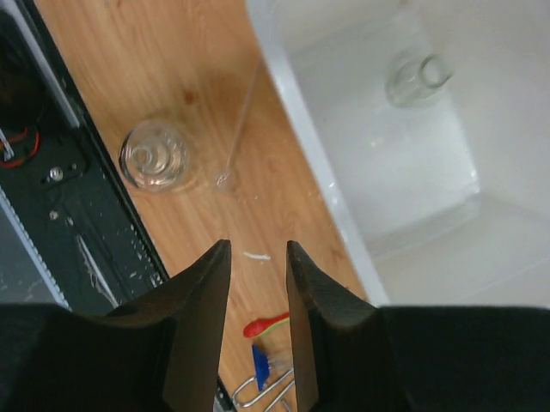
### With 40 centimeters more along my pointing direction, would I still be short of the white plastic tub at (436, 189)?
no

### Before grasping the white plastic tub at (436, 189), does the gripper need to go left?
no

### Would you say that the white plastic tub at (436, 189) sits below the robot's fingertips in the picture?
no

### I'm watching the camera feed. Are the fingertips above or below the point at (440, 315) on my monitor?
above

